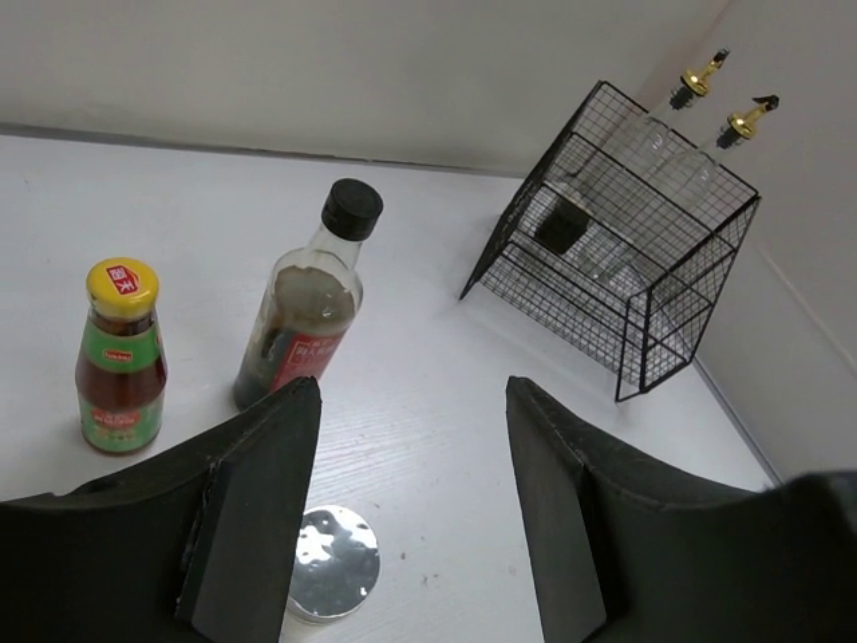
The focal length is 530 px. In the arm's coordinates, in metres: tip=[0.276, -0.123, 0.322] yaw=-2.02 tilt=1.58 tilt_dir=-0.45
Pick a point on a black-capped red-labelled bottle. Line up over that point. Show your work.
Black-capped red-labelled bottle: pixel (307, 315)
Spot straight below the gripper: (240, 607)
Offset right in the image ≈ -0.014 m (measured parallel to the ground, though from here the point appears right of the landing spot)
Offset up in the image ≈ 0.139 m
Image right, in the arm's axes = (cos(yaw), sin(yaw)) = (cos(-2.02), sin(-2.02)) = (-0.434, -0.901)
Image up, in the arm's axes = (-sin(yaw), cos(yaw)) = (0.901, -0.434)
Move = offset right * image right + offset up * image up = -0.014 * (-0.434, -0.901) + 0.139 * (0.901, -0.434) = (0.131, -0.048) m
Goal = tip + move = (0.276, -0.123) + (0.131, -0.048) = (0.407, -0.171) m
Distance to move = sqrt(0.131^2 + (-0.048)^2) = 0.140 m
Lined up already (within 0.02 m)? 0.140 >= 0.02, so no
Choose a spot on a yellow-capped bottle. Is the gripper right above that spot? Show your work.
Yellow-capped bottle: pixel (121, 354)
Spot straight below the gripper: (240, 607)
Offset right in the image ≈ -0.108 m
Offset up in the image ≈ 0.093 m
Image right, in the arm's axes = (cos(yaw), sin(yaw)) = (cos(-2.02), sin(-2.02)) = (-0.434, -0.901)
Image up, in the arm's axes = (-sin(yaw), cos(yaw)) = (0.901, -0.434)
Move = offset right * image right + offset up * image up = -0.108 * (-0.434, -0.901) + 0.093 * (0.901, -0.434) = (0.131, 0.057) m
Goal = tip + move = (0.276, -0.123) + (0.131, 0.057) = (0.407, -0.066) m
Distance to move = sqrt(0.131^2 + 0.057^2) = 0.143 m
Lined up (within 0.02 m)? 0.143 >= 0.02, so no
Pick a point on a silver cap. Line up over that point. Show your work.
Silver cap: pixel (331, 563)
Spot straight below the gripper: (240, 607)
Offset right in the image ≈ 0.025 m
Offset up in the image ≈ -0.005 m (measured parallel to the ground, though from here the point appears above the landing spot)
Image right, in the arm's axes = (cos(yaw), sin(yaw)) = (cos(-2.02), sin(-2.02)) = (-0.434, -0.901)
Image up, in the arm's axes = (-sin(yaw), cos(yaw)) = (0.901, -0.434)
Move = offset right * image right + offset up * image up = 0.025 * (-0.434, -0.901) + (-0.005) * (0.901, -0.434) = (-0.015, -0.020) m
Goal = tip + move = (0.276, -0.123) + (-0.015, -0.020) = (0.261, -0.143) m
Distance to move = sqrt((-0.015)^2 + (-0.020)^2) = 0.025 m
Lined up already (within 0.02 m)? 0.025 >= 0.02, so no
